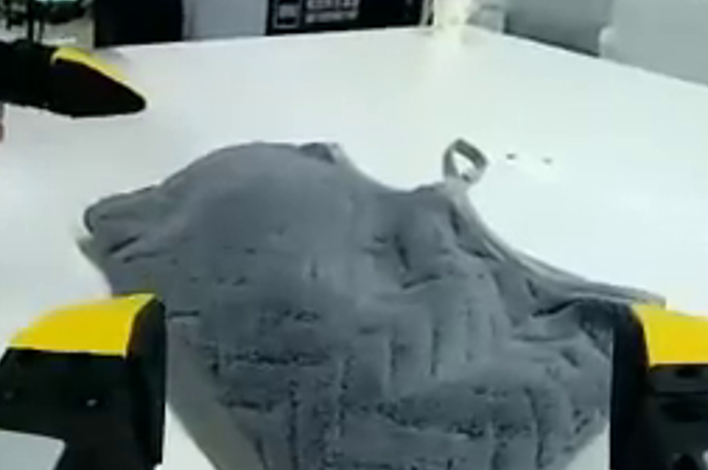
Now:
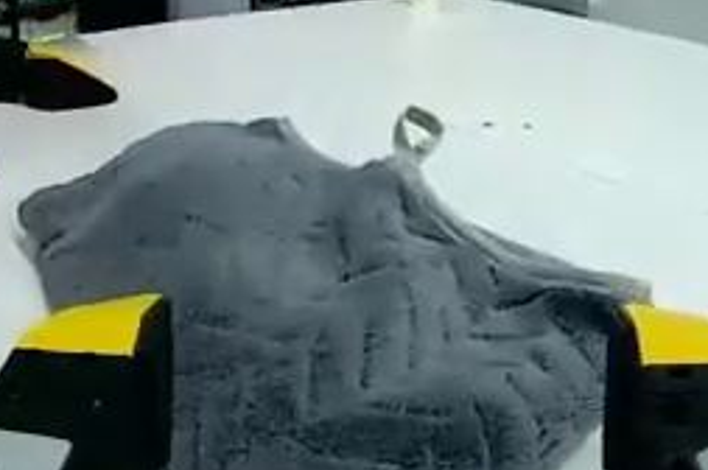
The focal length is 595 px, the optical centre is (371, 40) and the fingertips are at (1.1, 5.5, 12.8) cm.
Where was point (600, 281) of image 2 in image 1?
[621, 294]
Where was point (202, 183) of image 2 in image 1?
[276, 199]
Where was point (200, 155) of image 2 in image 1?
[266, 173]
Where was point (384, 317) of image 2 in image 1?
[448, 318]
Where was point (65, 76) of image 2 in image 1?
[92, 83]
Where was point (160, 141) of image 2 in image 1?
[225, 158]
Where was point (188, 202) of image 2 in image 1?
[267, 216]
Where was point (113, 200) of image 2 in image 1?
[192, 210]
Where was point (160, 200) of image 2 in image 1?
[241, 212]
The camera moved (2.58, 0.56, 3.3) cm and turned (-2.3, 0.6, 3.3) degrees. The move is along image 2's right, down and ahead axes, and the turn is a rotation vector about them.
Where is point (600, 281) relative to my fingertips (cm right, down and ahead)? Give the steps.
In image 1: (621, 294)
Lens distortion: too large to triangulate
Depth by eye: about 18.0 cm
Right of the camera: about 7.8 cm
Down from the camera: about 8.2 cm
From the fingertips = (right, down, depth) - fingertips = (7.8, 8.2, 18.0) - (1.1, 5.5, 12.8) = (6.7, 2.7, 5.2) cm
Would closing now pinch that exact spot? no
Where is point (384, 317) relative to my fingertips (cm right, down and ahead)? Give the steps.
In image 1: (448, 318)
Lens distortion: too large to triangulate
Depth by eye: about 16.7 cm
Right of the camera: about 0.4 cm
Down from the camera: about 8.4 cm
From the fingertips = (right, down, depth) - fingertips = (0.4, 8.4, 16.7) - (1.1, 5.5, 12.8) = (-0.7, 2.9, 3.9) cm
Would closing now pinch that exact spot? no
